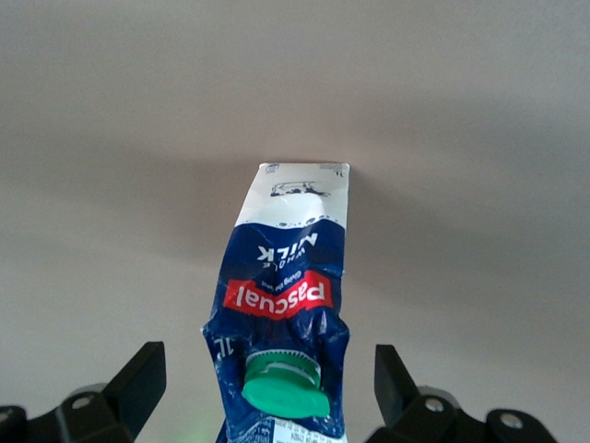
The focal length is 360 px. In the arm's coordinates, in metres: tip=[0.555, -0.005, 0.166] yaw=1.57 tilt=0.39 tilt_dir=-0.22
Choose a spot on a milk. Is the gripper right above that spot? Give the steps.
Milk: pixel (286, 276)
Where the gripper would land: (273, 352)
Error right in the picture ≈ 0.005 m
Error up in the picture ≈ 0.028 m
Picture right, in the arm's axes = (cos(yaw), sin(yaw)) = (cos(1.57), sin(1.57)) = (0.001, 1.000)
Picture up, in the arm's axes = (-sin(yaw), cos(yaw)) = (-1.000, 0.001)
Move = error right * picture right + error up * picture up = 0.005 * (0.001, 1.000) + 0.028 * (-1.000, 0.001) = (-0.028, 0.005) m
New position = tip + move = (0.555, -0.005) + (-0.028, 0.005) = (0.527, 0.000) m
Distance to move = sqrt((-0.028)^2 + 0.005^2) = 0.028 m
Lined up (within 0.02 m)? 0.028 >= 0.02, so no
